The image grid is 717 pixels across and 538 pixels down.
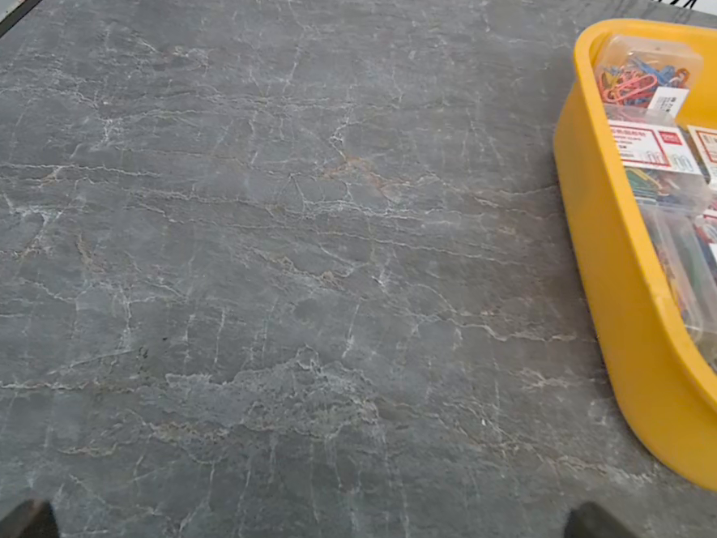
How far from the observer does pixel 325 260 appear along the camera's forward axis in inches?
11.49

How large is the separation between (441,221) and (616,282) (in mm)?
98

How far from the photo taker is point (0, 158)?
29.3 cm

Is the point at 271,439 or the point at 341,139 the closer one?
the point at 271,439

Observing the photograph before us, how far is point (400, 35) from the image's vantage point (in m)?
0.414

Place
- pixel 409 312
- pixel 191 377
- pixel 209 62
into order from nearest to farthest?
pixel 191 377
pixel 409 312
pixel 209 62

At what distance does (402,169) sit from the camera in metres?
0.336

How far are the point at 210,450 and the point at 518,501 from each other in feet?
0.429

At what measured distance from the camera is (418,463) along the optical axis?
24.6cm

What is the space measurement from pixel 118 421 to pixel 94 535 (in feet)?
0.133

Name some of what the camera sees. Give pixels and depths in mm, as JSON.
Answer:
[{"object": "box", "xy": [630, 343], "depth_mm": 244}]

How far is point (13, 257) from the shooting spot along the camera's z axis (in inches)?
10.35

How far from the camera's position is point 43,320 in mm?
249

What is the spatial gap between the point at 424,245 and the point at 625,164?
0.351 feet

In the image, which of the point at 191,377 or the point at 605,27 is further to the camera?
the point at 605,27

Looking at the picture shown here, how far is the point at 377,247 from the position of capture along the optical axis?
0.303 meters

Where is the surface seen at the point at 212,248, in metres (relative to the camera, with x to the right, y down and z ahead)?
(-0.079, -0.011, 0.284)

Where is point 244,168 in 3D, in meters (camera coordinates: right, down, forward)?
(-0.069, -0.057, 0.316)
